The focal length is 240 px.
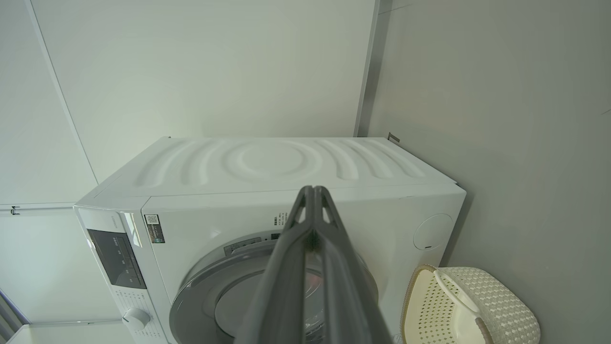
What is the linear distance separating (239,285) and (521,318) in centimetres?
51.7

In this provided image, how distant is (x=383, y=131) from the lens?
37.29 inches

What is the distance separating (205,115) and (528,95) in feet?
2.928

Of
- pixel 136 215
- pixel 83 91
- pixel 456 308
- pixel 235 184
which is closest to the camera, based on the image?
pixel 136 215

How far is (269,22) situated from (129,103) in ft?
1.791

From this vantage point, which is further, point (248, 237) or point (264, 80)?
point (264, 80)

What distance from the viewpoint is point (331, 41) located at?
0.830 metres

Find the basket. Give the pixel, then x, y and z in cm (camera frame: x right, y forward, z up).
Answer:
[472, 305], at (29.1, 39.8, -23.4)

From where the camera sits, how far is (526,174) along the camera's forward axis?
0.418 meters

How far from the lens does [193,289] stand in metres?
0.435

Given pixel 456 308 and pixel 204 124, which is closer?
pixel 456 308

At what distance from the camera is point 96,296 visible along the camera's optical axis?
1014 millimetres

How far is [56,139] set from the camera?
28.99 inches

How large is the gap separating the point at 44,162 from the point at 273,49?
0.874 m

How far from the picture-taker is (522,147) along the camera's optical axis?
42.5 centimetres

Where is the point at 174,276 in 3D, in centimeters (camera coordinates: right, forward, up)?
(-26.0, 46.1, -21.0)

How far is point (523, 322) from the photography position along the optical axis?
1.232 ft

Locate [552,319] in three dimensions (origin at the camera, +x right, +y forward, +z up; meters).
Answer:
(0.414, 0.366, -0.248)
